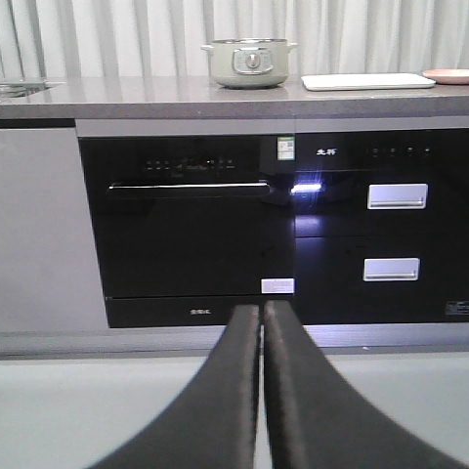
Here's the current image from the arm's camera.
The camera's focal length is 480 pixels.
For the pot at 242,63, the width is 0.134 m.
